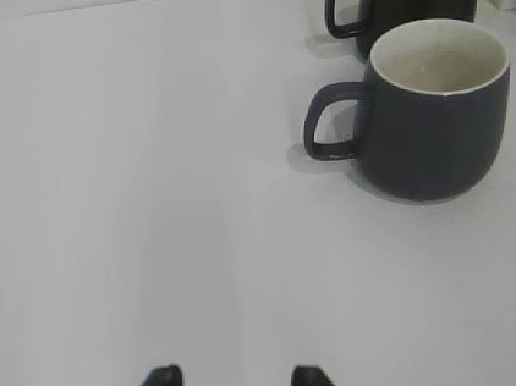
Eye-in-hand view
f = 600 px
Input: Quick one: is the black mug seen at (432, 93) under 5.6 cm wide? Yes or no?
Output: No
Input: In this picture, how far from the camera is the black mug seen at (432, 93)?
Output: About 32.9 cm
